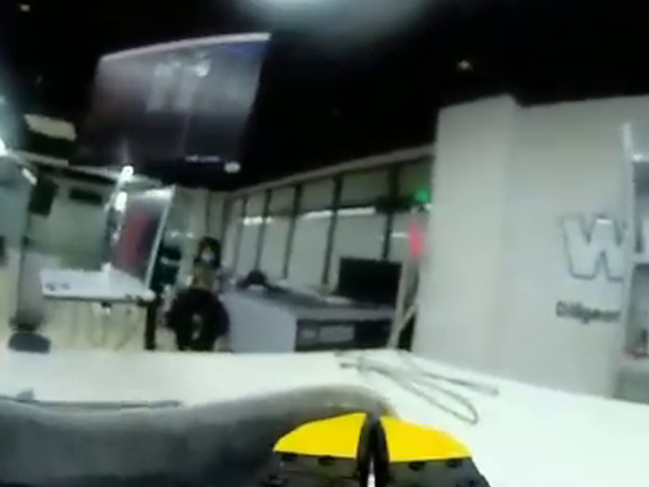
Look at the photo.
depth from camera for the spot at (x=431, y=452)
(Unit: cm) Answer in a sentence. Relative to the camera, the spot at (x=431, y=452) sits at a depth of 8.1 centimetres.
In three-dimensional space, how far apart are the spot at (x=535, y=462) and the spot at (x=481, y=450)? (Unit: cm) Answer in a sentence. The real-world distance between the spot at (x=535, y=462) and the spot at (x=481, y=450) is approximately 8.7 centimetres.
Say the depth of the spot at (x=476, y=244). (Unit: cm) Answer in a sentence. The spot at (x=476, y=244) appears at a camera distance of 253.2 centimetres.
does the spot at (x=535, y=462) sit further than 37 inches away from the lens No
